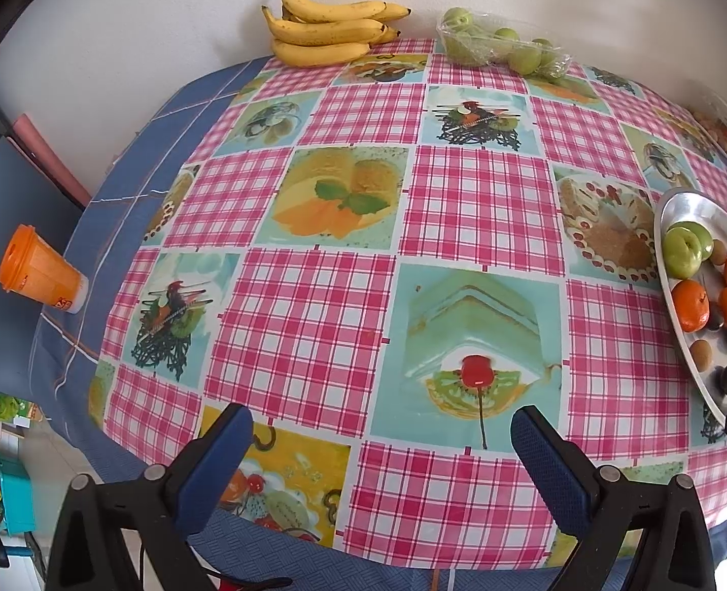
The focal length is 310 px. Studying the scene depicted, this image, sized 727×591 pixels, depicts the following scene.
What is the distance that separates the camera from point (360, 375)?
0.186m

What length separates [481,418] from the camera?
0.161 metres

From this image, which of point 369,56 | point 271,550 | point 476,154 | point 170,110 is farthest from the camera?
point 170,110

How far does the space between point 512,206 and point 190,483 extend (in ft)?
0.836

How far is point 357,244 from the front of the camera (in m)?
0.227

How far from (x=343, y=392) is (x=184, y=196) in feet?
0.941

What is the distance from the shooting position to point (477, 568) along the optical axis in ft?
0.392

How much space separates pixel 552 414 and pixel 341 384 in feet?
0.432

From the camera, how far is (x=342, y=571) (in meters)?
0.132

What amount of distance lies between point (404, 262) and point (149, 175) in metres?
0.402

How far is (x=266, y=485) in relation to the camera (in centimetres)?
16.4

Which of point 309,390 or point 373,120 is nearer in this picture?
point 309,390

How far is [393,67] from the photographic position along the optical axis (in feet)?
1.112

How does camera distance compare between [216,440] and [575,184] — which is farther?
[575,184]

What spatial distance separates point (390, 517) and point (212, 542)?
13.2 centimetres

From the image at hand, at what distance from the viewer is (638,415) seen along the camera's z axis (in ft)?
0.442

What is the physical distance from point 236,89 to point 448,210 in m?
0.440

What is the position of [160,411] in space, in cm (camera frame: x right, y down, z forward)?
(-16.6, 9.0, 20.0)

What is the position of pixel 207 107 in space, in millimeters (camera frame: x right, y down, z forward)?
(-263, -316, 405)

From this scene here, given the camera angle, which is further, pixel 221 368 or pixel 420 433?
pixel 221 368

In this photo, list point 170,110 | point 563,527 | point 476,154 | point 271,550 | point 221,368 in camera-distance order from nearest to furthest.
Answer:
point 563,527
point 271,550
point 221,368
point 476,154
point 170,110

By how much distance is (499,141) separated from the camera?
249 mm

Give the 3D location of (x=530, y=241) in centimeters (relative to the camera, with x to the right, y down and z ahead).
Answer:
(12.2, -4.1, 20.2)
